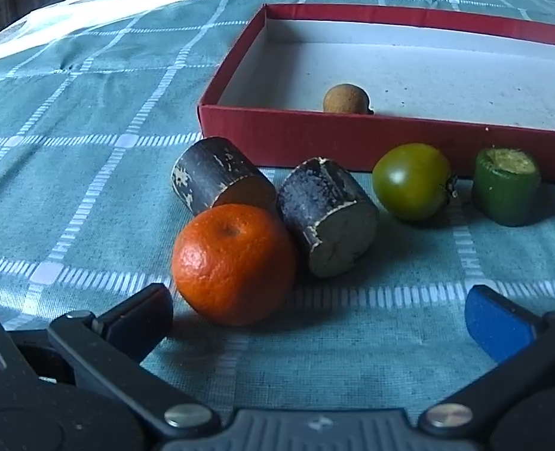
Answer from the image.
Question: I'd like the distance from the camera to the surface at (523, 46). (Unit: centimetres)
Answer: 31.9 centimetres

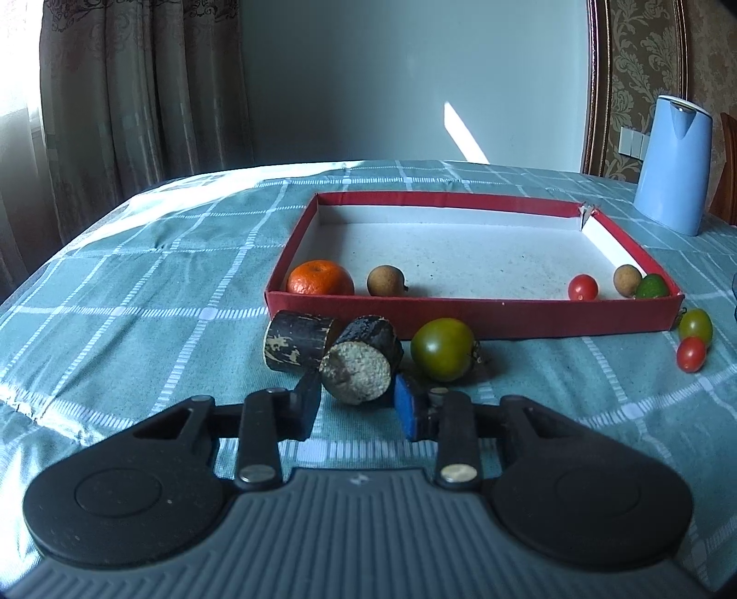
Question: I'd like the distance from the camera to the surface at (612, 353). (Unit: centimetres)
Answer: 18.5 centimetres

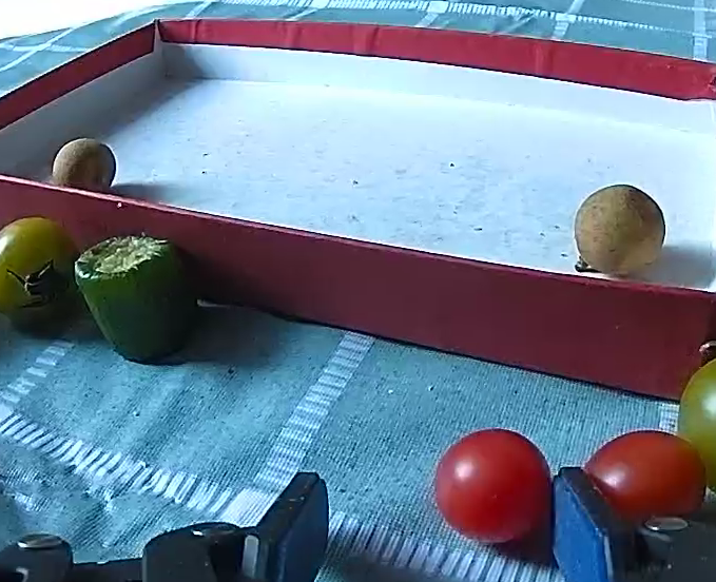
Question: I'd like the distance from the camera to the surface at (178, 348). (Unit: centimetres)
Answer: 23.1 centimetres

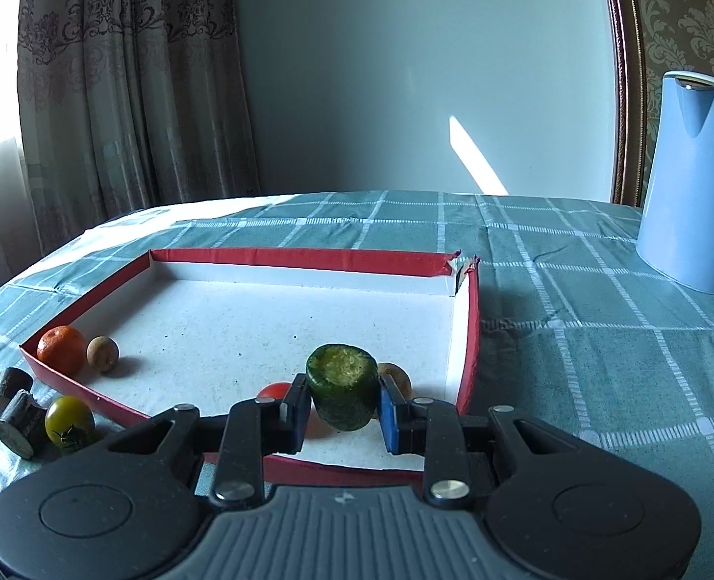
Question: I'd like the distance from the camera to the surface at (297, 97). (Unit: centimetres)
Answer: 112.4 centimetres

